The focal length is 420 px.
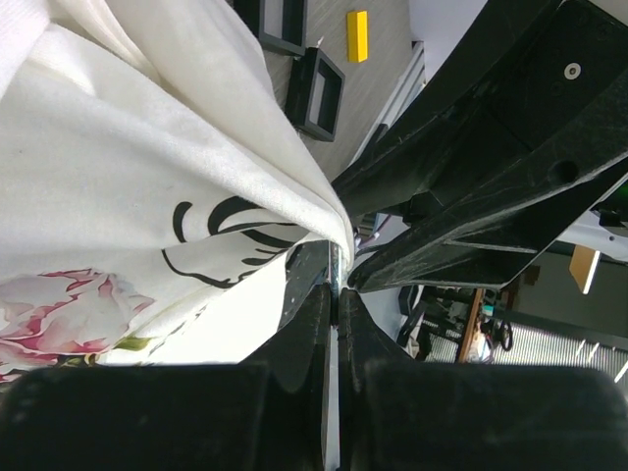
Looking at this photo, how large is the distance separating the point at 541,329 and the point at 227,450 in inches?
183.13

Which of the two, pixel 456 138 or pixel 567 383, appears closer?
pixel 567 383

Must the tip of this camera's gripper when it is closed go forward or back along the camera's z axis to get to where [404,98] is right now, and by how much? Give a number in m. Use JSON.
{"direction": "forward", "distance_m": 0.530}

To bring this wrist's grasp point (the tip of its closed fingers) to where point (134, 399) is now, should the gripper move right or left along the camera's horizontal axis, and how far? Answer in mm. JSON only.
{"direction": "left", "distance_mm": 19}

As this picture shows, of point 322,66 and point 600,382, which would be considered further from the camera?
point 322,66

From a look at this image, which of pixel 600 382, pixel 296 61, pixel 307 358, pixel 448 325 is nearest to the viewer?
pixel 600 382

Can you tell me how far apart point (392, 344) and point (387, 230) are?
58.3cm

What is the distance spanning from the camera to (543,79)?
0.507 ft

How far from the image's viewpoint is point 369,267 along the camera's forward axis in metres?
0.149

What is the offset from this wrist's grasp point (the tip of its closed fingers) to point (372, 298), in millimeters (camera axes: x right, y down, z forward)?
(93, 87, 557)

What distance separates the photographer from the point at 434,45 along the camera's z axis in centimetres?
70.2

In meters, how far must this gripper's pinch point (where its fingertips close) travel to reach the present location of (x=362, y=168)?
0.048

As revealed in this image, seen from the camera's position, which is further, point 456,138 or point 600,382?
point 456,138

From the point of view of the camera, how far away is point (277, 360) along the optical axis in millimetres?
78

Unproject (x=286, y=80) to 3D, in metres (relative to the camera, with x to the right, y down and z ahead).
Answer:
(-0.024, -0.136, 0.374)

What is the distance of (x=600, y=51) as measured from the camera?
0.455ft

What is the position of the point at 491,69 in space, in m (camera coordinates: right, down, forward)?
(0.066, -0.062, 0.154)

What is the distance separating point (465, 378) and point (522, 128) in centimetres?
15.9

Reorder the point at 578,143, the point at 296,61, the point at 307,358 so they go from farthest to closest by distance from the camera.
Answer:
the point at 296,61, the point at 578,143, the point at 307,358

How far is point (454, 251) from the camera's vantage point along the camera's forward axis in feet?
0.563

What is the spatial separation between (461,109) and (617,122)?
0.054m

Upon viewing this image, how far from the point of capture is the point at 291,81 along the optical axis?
38.0 centimetres

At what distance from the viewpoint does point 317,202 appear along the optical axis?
0.459 ft

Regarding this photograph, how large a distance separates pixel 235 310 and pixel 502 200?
26.1 centimetres

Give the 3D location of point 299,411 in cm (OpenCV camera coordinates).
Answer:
(-0.2, 2.0, 4.8)

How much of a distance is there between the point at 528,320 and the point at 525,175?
4.511m

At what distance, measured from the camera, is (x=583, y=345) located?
3.888 m
